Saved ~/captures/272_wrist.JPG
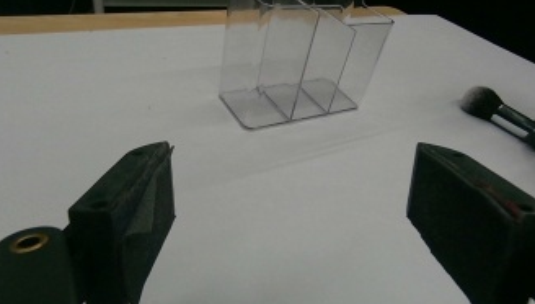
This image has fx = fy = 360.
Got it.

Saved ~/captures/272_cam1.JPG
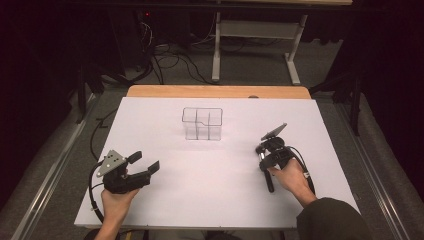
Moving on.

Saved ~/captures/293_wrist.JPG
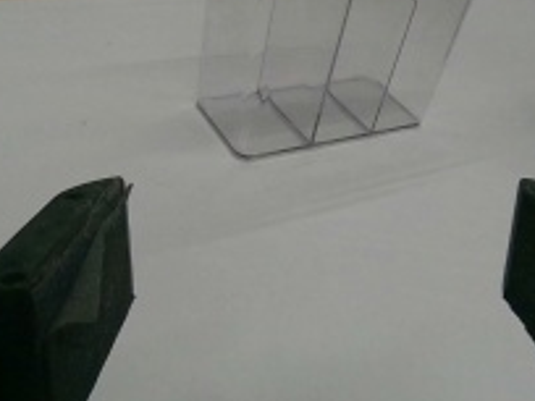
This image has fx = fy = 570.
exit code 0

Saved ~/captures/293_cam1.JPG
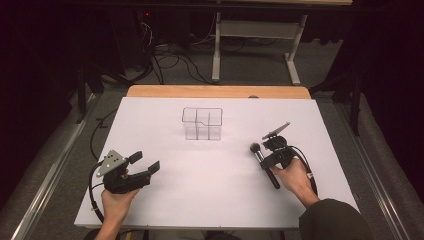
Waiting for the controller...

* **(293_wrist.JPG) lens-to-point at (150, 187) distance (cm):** 26
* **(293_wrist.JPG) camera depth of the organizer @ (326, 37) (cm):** 26
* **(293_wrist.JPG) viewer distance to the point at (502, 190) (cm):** 31
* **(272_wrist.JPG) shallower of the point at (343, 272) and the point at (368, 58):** point at (343, 272)
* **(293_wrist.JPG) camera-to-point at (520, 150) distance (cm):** 35
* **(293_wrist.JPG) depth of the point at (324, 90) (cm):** 28
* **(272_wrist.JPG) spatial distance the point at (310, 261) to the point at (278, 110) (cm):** 13
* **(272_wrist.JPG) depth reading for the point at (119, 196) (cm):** 7
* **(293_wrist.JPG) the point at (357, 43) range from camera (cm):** 27
